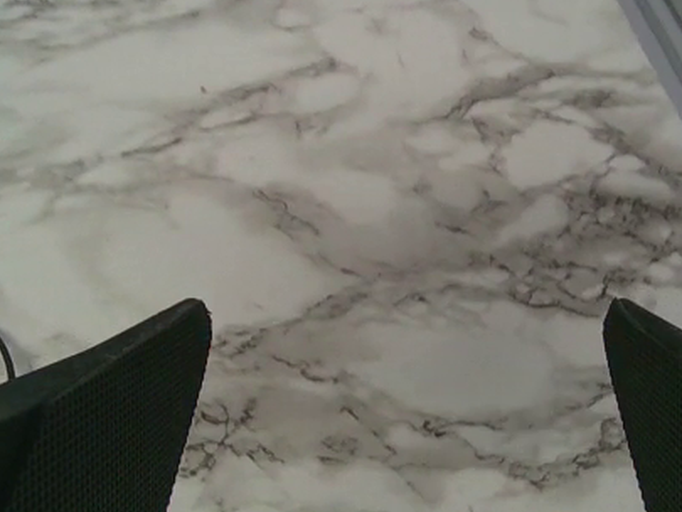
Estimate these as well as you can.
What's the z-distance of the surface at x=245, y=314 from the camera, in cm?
29.4 centimetres
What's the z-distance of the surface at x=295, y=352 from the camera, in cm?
28.2 centimetres
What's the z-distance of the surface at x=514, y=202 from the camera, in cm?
31.2 centimetres
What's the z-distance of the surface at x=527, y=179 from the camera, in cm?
31.8 centimetres
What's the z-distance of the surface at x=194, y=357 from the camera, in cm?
14.6 centimetres
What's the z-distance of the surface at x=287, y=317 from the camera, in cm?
29.1 centimetres
